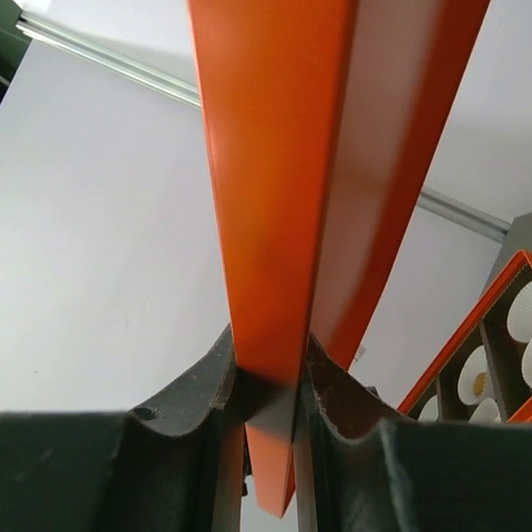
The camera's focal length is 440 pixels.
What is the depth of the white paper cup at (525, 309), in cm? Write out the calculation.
Real span ≈ 7.0 cm
Edge pixels: (519, 340), (531, 280)
Apparent span = √((531 - 519)² + (340 - 280)²) = 61 px
Depth = focal length · real span / apparent span = 440 · 7.0 / 61 = 50.5 cm
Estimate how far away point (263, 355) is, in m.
0.10
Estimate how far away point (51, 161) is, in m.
0.80
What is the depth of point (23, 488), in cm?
3.0
